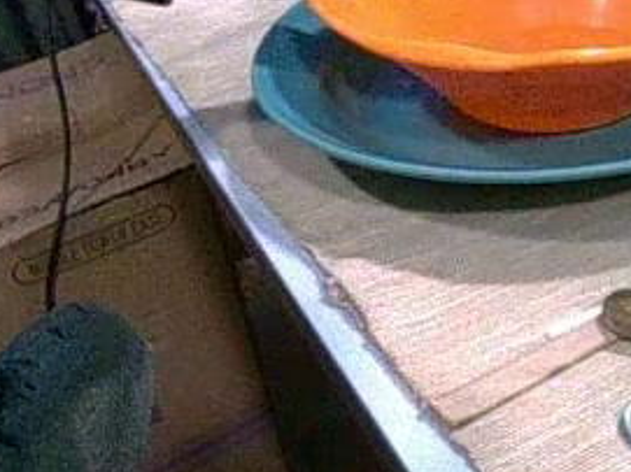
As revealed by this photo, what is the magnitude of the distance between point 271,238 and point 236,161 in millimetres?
57

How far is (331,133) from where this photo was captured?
35.8 centimetres

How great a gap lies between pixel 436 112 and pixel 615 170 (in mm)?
115

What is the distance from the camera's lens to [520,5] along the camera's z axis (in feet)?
1.41

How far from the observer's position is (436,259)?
31.9 centimetres

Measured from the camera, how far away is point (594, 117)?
1.099 feet

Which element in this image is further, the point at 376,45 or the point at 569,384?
the point at 376,45

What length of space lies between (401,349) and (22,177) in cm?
58.1

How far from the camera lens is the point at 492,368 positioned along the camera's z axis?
0.897 ft

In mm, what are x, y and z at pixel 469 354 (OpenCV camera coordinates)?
(46, 36, 280)

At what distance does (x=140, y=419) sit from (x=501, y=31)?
358mm

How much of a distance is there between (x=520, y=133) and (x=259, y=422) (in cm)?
61.2

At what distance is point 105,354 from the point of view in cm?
9.4

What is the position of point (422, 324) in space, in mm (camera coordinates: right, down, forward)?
(34, 28, 294)

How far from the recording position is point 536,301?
29.2 cm

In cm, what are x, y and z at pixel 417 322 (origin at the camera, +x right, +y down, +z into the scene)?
(3.3, 2.7, 29.6)

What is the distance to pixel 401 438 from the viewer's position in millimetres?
265

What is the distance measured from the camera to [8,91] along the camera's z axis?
0.95m

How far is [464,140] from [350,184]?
0.156 ft
